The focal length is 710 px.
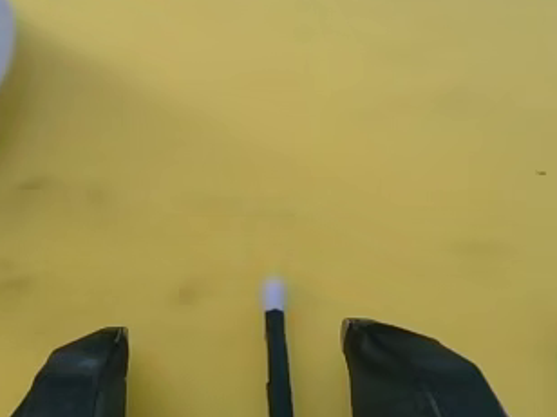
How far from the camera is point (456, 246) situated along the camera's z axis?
5.21 inches

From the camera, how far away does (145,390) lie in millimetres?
99

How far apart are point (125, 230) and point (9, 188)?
0.024m

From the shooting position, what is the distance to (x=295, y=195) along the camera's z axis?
0.136 meters

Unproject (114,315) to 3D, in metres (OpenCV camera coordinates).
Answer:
(-0.026, 0.017, 0.109)

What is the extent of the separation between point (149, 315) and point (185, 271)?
0.45 inches

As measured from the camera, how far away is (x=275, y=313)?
0.112 meters

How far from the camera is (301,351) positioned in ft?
0.359

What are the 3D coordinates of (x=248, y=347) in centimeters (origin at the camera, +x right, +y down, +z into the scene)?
(-0.5, 2.2, 10.8)

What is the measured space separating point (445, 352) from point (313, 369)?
2.6cm

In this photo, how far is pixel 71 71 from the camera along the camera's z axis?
0.513ft

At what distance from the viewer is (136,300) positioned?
11.2 cm

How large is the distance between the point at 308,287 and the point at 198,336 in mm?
22

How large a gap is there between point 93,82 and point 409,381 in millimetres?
105

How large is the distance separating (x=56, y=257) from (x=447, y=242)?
2.76 inches

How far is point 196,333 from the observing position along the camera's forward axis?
0.356 ft

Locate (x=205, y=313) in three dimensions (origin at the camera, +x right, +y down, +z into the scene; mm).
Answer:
(-12, 17, 112)

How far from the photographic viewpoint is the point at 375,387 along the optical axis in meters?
0.088
